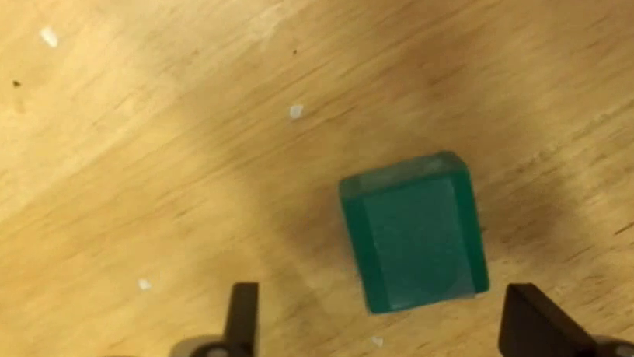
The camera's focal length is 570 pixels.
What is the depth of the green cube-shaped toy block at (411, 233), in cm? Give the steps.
Physical span ~ 3.7 cm
Edges: (352, 245), (477, 220)
Span in the image = sqrt((477 - 352)**2 + (245 - 220)**2) = 127 px
Distance = focal length * physical span / span in the image = 570 * 3.7 / 127 = 16.6 cm
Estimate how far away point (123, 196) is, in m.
0.200
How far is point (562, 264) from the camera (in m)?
0.195
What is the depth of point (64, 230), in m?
0.207
